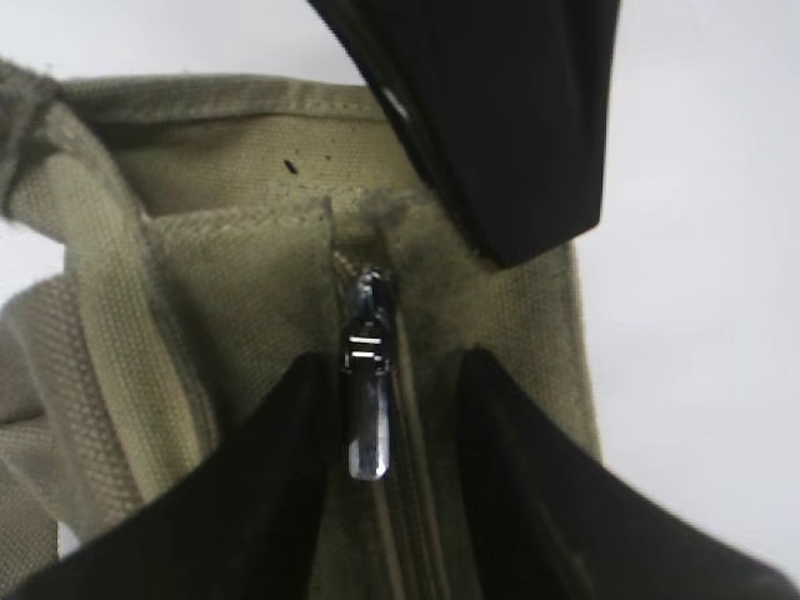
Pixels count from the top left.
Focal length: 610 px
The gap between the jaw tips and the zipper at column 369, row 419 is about 0.010 metres.
